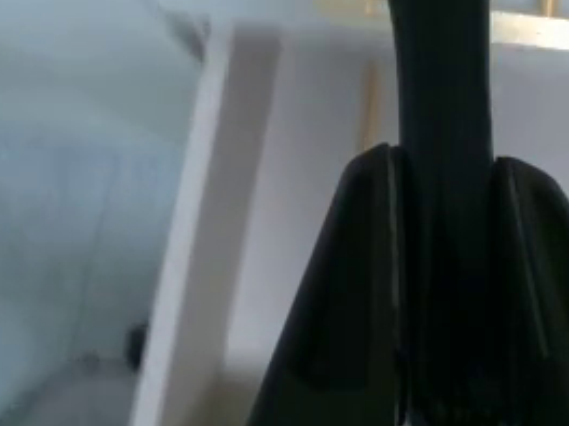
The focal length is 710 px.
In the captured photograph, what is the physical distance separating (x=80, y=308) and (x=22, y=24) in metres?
0.623

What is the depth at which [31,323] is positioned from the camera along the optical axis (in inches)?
44.62

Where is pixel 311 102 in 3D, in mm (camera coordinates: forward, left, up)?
(659, -27, 104)

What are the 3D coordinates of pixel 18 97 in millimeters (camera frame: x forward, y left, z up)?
(854, 297, 132)

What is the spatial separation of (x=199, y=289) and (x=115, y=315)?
60.0cm

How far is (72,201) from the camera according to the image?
3.723ft

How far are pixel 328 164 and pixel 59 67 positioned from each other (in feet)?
0.872

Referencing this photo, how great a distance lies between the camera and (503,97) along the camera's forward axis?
63.1cm

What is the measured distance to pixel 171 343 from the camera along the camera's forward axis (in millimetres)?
506

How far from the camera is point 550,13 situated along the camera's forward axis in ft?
1.234

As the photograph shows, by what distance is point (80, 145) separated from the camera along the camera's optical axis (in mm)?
1139

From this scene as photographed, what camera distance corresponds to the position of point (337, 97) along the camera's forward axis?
659 millimetres

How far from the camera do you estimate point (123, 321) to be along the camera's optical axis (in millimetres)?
1104

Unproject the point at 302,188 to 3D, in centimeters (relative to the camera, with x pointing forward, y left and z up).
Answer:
(64.8, -1.9, 2.3)

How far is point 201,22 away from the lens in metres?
0.502

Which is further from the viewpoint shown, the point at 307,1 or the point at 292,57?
the point at 292,57

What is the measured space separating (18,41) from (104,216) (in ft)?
1.708

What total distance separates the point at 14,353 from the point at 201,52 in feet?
2.417

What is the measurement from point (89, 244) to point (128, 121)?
326 millimetres
